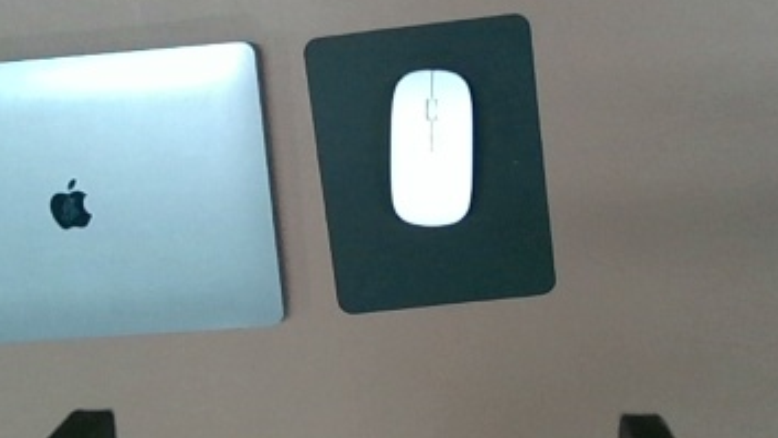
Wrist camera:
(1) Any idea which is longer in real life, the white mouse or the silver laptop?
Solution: silver laptop
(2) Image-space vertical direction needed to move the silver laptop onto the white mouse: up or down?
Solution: up
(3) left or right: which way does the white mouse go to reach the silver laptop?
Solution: left
